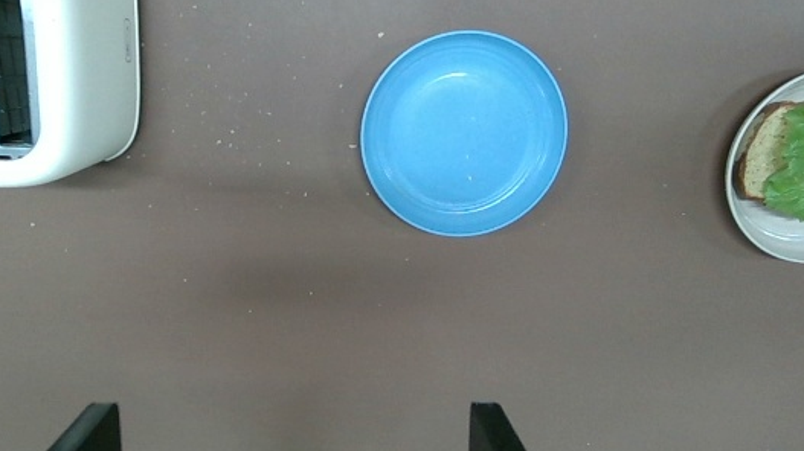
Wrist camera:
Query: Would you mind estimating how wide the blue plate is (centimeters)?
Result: Approx. 19.7 centimeters.
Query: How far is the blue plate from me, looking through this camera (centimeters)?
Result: Approx. 57.9 centimeters.
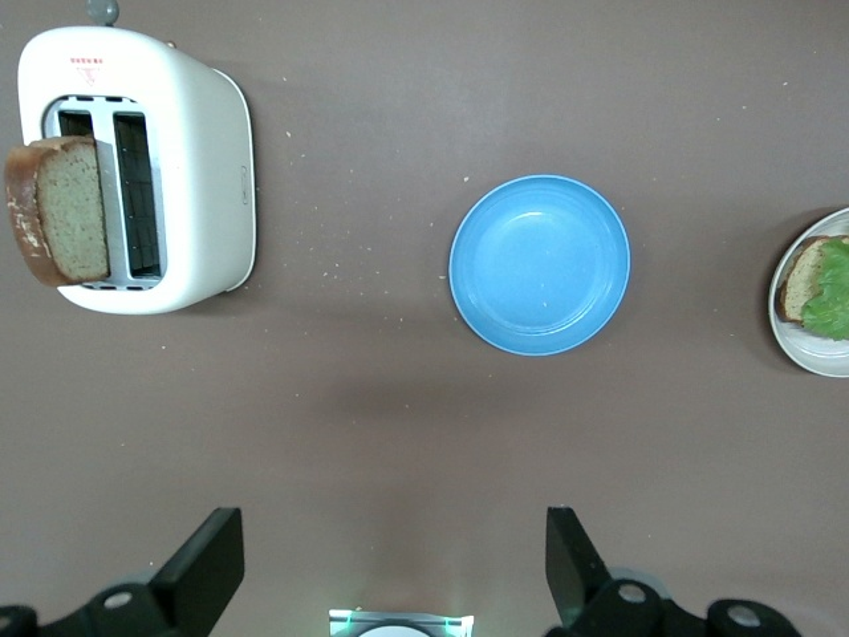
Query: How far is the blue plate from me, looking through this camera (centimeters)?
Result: Approx. 57.3 centimeters.
